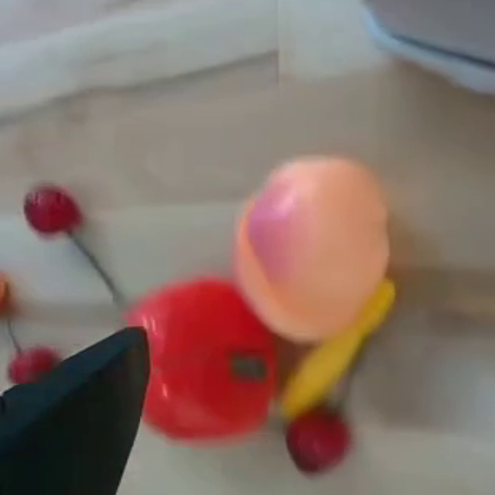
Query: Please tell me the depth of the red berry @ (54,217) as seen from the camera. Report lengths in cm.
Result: 23.5 centimetres, roughly.
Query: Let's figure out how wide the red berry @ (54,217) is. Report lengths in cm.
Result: Around 2.3 centimetres, I'd say.
